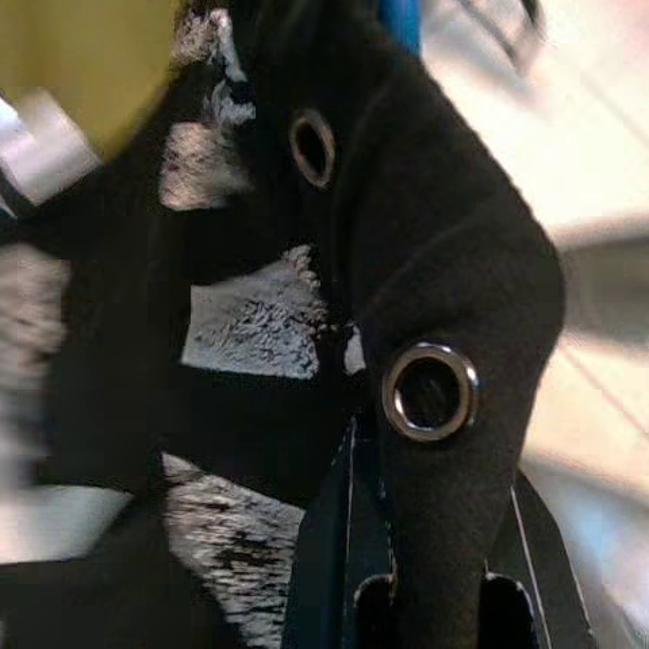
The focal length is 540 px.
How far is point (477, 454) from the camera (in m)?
0.07
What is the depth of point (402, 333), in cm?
7.4
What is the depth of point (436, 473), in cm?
6.8
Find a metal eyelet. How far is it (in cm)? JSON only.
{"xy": [437, 364], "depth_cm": 6.8}
